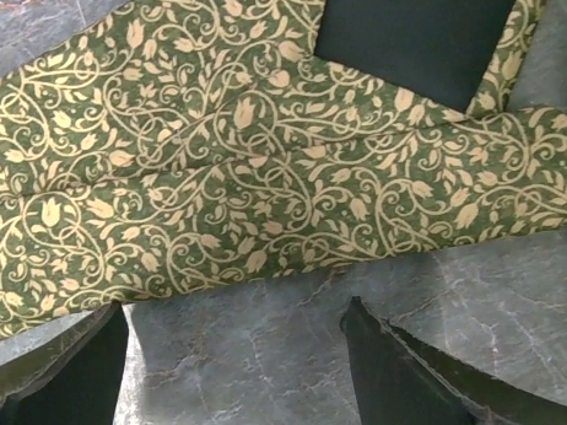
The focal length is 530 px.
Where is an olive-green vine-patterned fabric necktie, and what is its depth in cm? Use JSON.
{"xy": [184, 160], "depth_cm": 15.0}
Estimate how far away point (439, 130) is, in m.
0.14
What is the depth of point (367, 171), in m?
0.14
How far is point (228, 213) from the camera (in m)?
0.14
